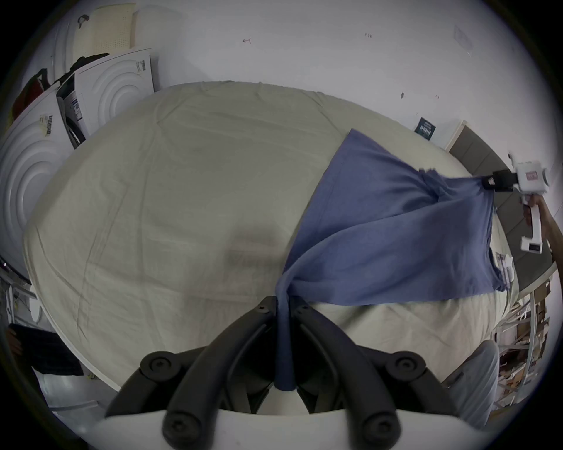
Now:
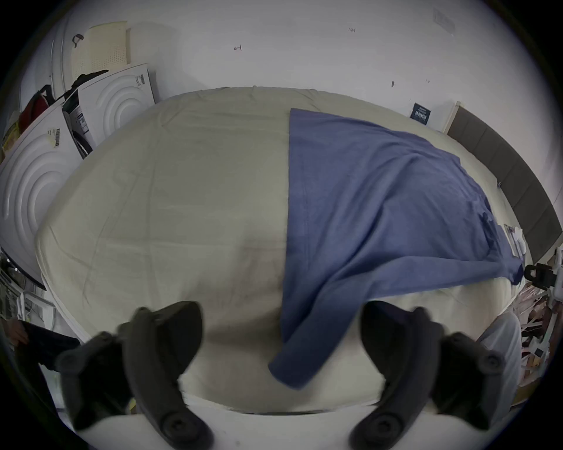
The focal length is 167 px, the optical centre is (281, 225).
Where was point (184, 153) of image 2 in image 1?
[181, 163]
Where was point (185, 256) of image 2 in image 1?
[188, 308]
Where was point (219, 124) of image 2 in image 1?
[221, 129]
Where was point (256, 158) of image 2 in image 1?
[265, 183]
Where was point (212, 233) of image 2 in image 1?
[218, 283]
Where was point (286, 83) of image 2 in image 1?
[294, 83]
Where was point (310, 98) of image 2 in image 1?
[319, 104]
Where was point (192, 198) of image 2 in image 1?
[191, 231]
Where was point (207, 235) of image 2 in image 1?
[212, 285]
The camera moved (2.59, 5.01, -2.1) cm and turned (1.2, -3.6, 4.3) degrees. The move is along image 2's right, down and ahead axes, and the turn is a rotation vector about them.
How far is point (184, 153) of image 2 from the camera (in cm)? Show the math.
Match in image 1: (181, 163)
Lens distortion: too large to triangulate
Depth by eye ≈ 24.5 cm
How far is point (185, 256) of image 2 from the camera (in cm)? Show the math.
Match in image 1: (188, 308)
Lens distortion: too large to triangulate
Depth by eye ≈ 14.3 cm
